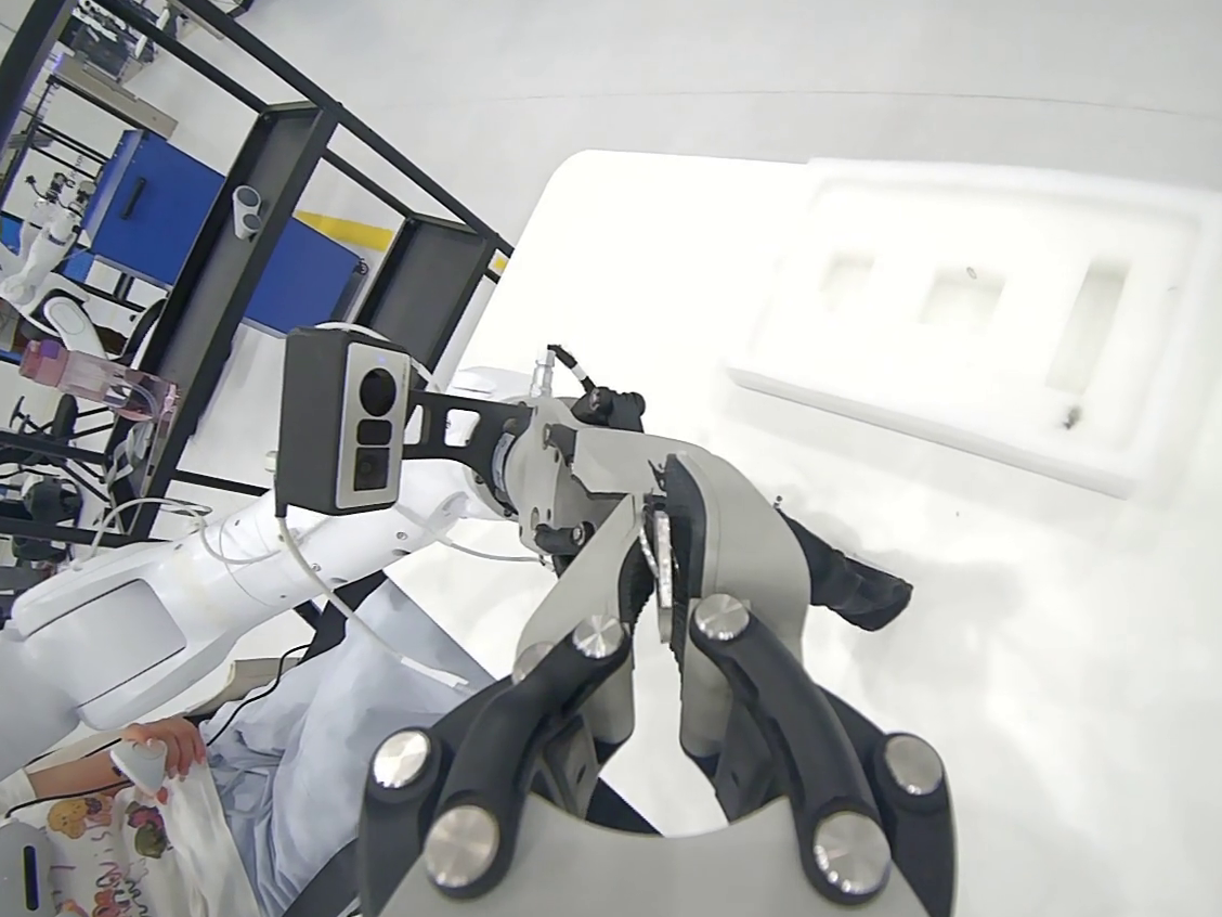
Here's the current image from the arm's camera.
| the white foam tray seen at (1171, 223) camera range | 31.1 centimeters. |
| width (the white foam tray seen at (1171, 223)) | 29.7 centimeters. |
